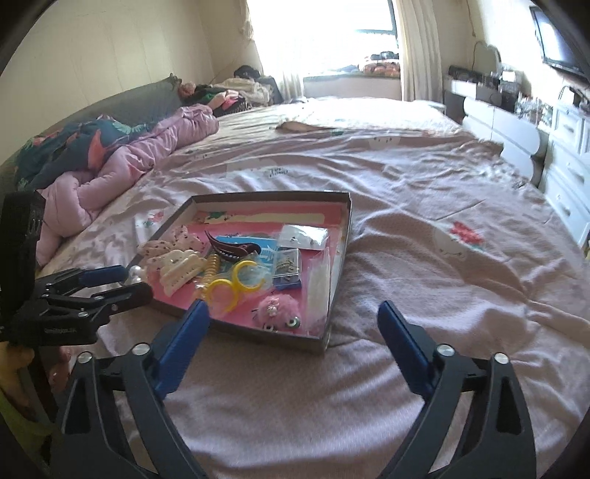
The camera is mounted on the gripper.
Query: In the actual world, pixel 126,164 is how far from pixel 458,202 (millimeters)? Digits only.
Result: 1074
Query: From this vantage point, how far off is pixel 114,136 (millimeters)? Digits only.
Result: 673
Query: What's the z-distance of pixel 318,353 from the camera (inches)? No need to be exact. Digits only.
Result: 7
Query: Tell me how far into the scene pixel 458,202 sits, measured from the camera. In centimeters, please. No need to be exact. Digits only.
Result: 31
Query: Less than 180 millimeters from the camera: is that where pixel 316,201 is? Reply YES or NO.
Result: NO.
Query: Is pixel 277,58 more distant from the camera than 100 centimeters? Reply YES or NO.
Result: YES.
